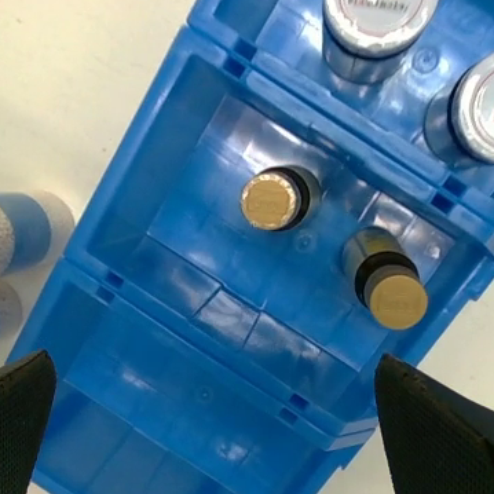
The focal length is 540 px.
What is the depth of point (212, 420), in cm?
45.7
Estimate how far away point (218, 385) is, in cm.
45.0
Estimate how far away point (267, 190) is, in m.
0.260
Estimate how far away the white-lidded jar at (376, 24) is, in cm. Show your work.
Real span ≈ 5.4 cm
Edge pixels: (324, 24), (427, 24)
Span in pixels = 427 − 324 = 103 px
Distance from the camera = focal length × real span / span in pixels = 540 × 5.4 / 103 = 28.3 cm
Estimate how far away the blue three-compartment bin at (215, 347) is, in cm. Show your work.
Real span ≈ 24.0 cm
Edge pixels: (159, 72), (461, 307)
Span in pixels = √((461 − 159)² + (307 − 72)²) = 383 px
Distance from the camera = focal length × real span / span in pixels = 540 × 24.0 / 383 = 33.8 cm
